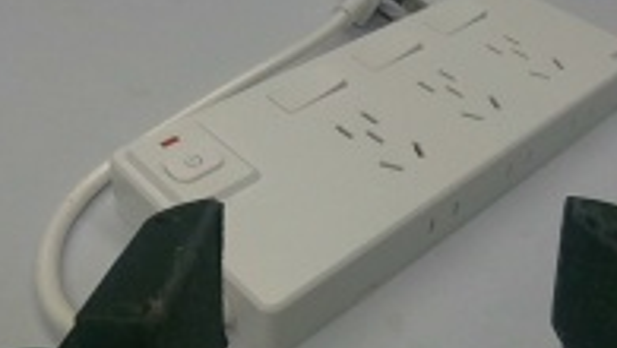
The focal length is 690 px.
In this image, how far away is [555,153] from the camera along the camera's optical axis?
27.5cm

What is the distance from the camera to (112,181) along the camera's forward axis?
23.6 centimetres

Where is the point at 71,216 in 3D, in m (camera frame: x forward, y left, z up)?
(0.237, 0.081, -0.015)

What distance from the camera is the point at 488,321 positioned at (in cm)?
21.4

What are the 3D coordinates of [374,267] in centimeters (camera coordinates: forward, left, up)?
(21.3, -2.1, -2.9)

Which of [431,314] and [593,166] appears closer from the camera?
[431,314]

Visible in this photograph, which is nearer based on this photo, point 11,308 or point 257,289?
point 257,289

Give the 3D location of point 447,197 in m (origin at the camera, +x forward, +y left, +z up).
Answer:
(0.225, -0.046, -0.008)

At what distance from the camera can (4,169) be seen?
0.856 feet

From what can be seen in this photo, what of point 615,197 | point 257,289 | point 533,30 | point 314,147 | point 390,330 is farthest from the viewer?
point 533,30

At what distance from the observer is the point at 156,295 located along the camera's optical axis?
74 millimetres

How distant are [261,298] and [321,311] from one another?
0.080 feet

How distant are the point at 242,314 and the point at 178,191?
0.148 ft

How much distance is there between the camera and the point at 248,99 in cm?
25.6

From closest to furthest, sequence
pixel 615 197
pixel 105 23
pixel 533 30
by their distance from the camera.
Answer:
pixel 615 197 → pixel 533 30 → pixel 105 23

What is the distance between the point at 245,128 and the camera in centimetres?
24.3

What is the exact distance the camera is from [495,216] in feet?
0.821

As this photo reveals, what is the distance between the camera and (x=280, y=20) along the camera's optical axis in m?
0.352

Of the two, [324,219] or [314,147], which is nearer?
[324,219]

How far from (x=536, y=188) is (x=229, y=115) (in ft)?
0.394

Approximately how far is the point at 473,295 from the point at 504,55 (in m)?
0.115

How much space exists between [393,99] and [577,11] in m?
0.168

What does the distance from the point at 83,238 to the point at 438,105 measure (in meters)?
0.136
